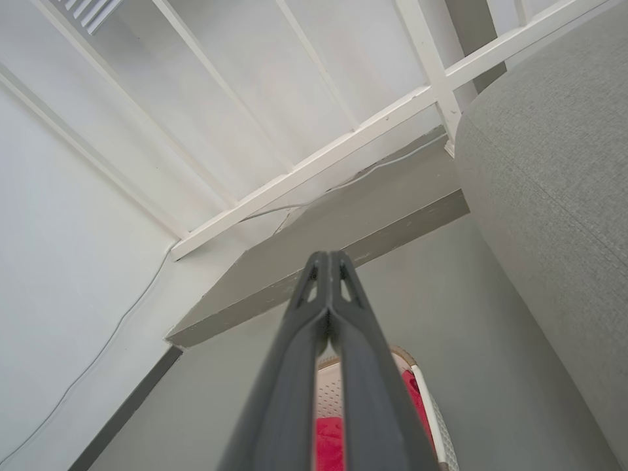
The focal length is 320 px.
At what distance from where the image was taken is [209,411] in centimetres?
77.3

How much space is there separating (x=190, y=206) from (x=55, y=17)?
0.52 m

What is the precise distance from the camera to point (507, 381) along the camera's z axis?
44.3 centimetres

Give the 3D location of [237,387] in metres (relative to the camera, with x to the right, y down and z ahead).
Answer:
(-0.184, 0.368, 0.772)

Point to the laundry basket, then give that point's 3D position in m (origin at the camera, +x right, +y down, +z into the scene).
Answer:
(422, 385), at (0.126, 0.173, 0.365)

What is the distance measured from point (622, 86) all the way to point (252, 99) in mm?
864

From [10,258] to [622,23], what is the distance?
1145 millimetres

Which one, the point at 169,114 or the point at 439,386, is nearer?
the point at 439,386

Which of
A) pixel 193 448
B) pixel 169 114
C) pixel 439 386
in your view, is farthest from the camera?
pixel 169 114

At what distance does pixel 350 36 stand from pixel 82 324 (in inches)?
41.47

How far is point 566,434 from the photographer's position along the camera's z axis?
1.204ft

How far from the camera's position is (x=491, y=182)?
1.099ft

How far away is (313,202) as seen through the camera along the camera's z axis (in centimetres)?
104.2

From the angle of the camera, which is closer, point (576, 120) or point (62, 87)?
point (576, 120)

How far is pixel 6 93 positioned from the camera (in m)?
0.70

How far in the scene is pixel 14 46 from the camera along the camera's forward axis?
2.275 ft

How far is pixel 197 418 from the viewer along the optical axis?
0.78 metres

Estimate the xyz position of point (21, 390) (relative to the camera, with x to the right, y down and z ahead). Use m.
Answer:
(-0.740, 0.394, 0.788)
